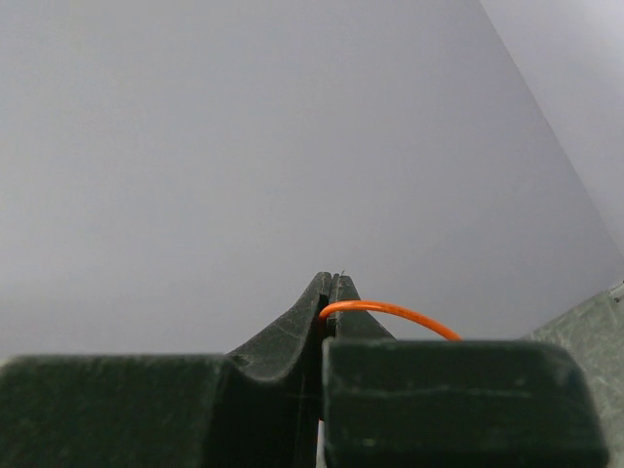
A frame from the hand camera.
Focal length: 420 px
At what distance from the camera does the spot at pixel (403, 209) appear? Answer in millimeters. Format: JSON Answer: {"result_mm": 743}
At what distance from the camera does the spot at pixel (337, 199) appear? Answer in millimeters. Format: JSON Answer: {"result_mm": 740}
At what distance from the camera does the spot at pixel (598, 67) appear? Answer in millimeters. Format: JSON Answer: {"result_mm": 421}
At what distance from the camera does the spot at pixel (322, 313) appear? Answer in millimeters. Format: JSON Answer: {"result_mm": 104}
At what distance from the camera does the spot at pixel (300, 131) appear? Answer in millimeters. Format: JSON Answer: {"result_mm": 694}
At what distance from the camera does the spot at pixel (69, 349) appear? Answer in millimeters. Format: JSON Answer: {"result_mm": 909}
